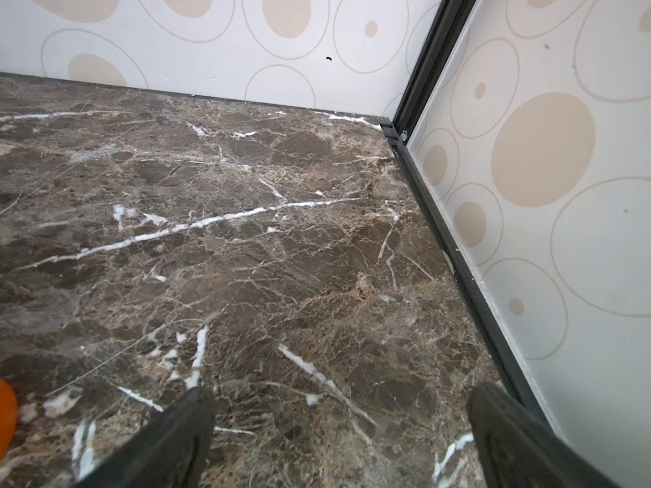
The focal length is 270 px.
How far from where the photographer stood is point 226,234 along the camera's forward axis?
0.251 meters

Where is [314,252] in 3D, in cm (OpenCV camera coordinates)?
(-0.9, 0.8, 25.9)

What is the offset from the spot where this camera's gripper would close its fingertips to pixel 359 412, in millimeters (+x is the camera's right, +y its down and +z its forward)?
(18, 60, 96)

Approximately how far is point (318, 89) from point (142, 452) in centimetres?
43.4

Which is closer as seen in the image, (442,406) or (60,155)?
(442,406)

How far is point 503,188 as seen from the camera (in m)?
0.308

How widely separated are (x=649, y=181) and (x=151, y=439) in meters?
0.326

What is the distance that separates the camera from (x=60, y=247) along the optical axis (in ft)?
0.710

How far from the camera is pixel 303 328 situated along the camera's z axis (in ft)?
0.714

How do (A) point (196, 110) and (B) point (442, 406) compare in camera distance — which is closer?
(B) point (442, 406)

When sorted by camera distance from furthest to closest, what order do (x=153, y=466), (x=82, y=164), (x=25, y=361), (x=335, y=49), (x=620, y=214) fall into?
(x=335, y=49), (x=82, y=164), (x=620, y=214), (x=25, y=361), (x=153, y=466)

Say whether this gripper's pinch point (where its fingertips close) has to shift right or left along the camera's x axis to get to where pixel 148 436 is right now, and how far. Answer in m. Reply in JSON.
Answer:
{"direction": "left", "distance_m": 0.051}

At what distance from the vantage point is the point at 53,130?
0.908 feet

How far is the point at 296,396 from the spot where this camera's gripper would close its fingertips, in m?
0.109

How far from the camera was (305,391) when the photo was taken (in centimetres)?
19.3

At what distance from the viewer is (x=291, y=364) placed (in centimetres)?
20.1

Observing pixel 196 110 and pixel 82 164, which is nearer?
pixel 82 164

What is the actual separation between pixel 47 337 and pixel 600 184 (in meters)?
0.425

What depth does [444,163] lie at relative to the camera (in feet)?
1.310

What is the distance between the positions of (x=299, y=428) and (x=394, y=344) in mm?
93

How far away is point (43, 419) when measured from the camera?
0.531 ft

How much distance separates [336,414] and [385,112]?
1.394 feet

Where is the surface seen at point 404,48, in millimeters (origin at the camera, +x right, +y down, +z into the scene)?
(116, -266, 391)

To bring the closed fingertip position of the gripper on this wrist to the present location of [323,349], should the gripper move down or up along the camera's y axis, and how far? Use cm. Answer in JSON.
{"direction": "down", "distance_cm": 2.6}

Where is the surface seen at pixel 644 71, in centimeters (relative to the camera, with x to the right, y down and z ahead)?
(24.4, -12.3, 19.2)

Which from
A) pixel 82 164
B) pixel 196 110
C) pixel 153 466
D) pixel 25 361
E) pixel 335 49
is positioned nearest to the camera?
pixel 153 466

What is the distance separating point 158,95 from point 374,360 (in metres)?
0.368
